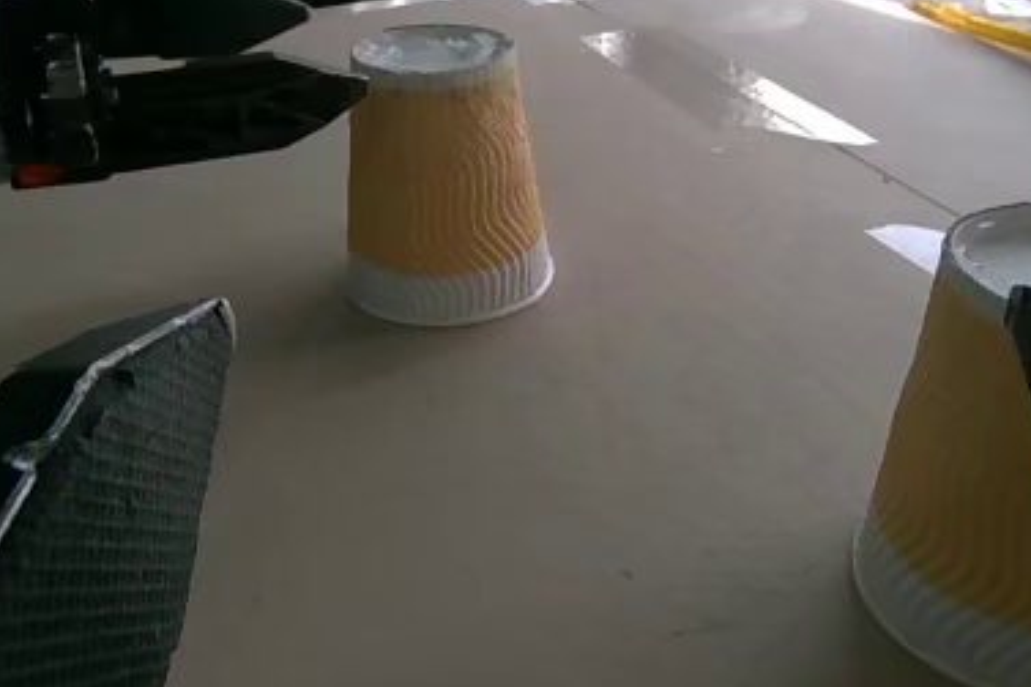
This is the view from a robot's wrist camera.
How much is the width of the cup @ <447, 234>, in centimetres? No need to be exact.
~6 centimetres
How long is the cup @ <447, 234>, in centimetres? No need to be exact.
~10 centimetres
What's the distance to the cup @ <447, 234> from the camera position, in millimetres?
~355 millimetres
